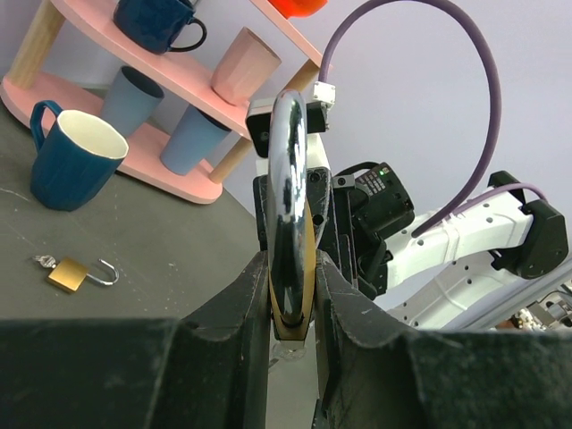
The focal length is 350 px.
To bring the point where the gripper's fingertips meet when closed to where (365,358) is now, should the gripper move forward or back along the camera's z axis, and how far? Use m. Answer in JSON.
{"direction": "back", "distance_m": 0.102}

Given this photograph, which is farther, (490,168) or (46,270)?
(490,168)

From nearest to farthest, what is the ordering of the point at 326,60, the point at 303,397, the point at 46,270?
the point at 326,60 < the point at 46,270 < the point at 303,397

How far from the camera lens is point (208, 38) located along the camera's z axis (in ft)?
2.56

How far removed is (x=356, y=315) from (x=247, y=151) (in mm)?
660

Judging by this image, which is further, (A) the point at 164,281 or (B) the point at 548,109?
(B) the point at 548,109

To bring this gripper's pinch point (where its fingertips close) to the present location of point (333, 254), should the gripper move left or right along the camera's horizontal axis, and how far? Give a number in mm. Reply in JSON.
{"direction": "right", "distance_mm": 30}

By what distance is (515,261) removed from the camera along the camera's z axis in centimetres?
43.1

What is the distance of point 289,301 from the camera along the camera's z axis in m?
0.10

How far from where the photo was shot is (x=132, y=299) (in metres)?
0.44

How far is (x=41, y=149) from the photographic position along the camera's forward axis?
1.354ft

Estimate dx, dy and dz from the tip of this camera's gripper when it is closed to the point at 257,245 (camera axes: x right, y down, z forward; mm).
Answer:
(-71, 46, 606)

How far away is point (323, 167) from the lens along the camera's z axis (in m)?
0.25

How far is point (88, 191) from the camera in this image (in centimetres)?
43.9

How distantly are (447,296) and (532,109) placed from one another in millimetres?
463

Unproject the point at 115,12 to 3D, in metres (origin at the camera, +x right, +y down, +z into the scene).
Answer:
(-0.246, -0.284, 0.486)

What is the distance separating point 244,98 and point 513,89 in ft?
1.75

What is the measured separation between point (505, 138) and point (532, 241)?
0.41 metres

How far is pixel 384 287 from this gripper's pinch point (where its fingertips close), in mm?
267

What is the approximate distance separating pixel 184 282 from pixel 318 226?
353 mm

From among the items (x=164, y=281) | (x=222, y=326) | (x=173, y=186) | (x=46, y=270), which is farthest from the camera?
(x=173, y=186)

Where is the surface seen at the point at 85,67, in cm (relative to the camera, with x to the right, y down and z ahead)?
(-39.1, -28.1, 65.7)

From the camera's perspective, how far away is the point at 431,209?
790mm

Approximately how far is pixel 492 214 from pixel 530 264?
0.09m

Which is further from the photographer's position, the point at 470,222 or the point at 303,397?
the point at 303,397

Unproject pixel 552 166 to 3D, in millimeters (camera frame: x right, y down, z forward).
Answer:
(548, -101, 721)

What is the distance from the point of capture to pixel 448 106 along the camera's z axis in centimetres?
72.2
